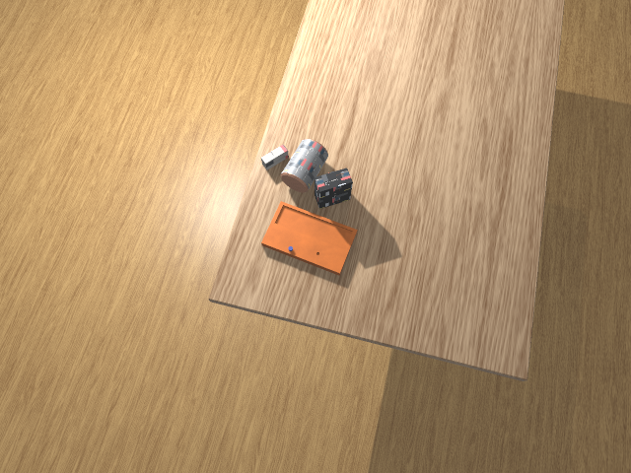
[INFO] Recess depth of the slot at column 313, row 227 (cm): 0.5
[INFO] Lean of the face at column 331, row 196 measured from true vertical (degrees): 0
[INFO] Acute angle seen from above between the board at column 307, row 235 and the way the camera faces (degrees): 68
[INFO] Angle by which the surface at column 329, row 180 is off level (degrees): 0
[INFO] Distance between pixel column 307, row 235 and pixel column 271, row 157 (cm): 21.2
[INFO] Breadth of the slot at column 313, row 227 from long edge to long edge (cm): 4.9
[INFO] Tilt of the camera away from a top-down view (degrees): 20
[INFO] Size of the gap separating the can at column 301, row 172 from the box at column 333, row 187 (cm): 1.2
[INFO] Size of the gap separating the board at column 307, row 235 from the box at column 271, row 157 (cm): 9.8
